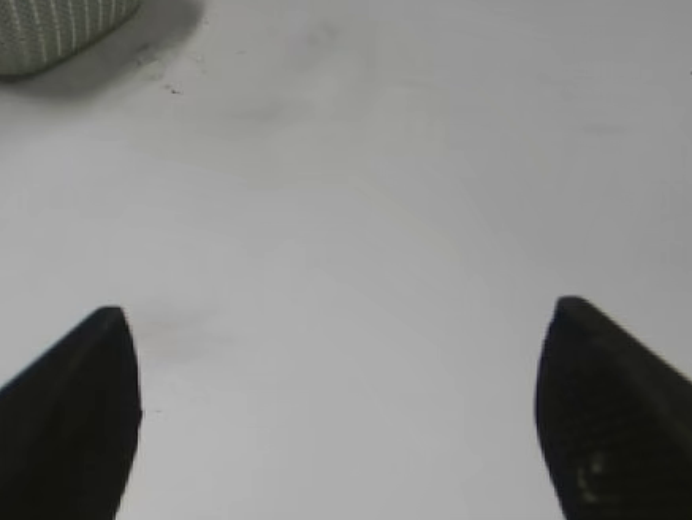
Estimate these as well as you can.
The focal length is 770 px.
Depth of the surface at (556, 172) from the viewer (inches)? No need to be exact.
16 in

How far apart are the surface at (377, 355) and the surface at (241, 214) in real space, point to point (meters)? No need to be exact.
0.10 m

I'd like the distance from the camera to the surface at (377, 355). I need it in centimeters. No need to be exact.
33 cm

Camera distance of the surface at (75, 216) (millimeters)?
373 mm

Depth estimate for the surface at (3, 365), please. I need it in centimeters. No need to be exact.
32 cm

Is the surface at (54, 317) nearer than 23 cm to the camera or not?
nope

